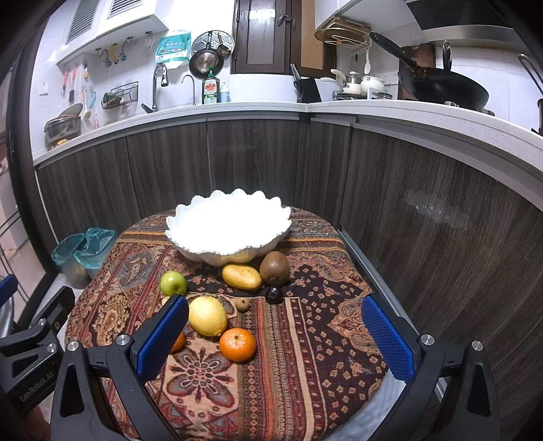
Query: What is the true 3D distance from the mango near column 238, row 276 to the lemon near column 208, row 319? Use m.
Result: 0.107
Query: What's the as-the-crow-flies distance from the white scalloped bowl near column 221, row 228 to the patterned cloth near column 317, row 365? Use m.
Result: 0.393
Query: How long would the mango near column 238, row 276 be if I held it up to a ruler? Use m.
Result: 0.071
